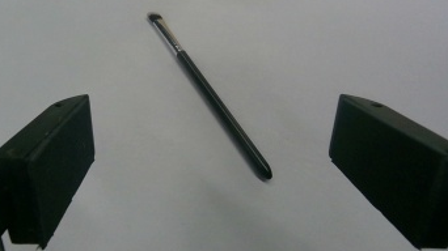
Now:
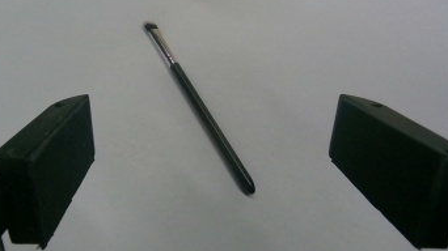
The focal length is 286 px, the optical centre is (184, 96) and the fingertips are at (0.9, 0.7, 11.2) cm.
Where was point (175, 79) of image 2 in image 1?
[182, 67]
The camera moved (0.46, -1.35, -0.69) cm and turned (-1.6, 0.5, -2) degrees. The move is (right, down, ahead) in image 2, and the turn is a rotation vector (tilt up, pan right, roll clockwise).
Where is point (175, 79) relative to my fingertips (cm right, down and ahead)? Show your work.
In image 1: (182, 67)
Lens distortion: small
With the camera's turn undone = (182, 67) rotated by (1.6, -0.5, 2) degrees = (181, 59)
Parallax in y = 59 - 79 = -20 px
Pixels from centre = 59 - 96 = -37 px
Depth = (focal length * move down - pixels from centre * move ahead) / parallax = (286 * (-1.35) - (-37) * (-0.69)) / (-20) = (-386.1 - 25.53) / (-20) = -411.63 / (-20) = 20.6 cm
Right of the camera = (x - centre x) * depth / focal length = (175 - 184) * 20.6 / 286 = -0.6 cm
Down from the camera = (y - centre y) * depth / focal length = (79 - 96) * 20.6 / 286 = -1.2 cm
Offset = (right, down, depth) - fingertips = (-0.6, -1.2, 20.6) - (0.9, 0.7, 11.2) = (-1.5, -1.9, 9.4) cm
Would the fingertips close on that exact spot? no
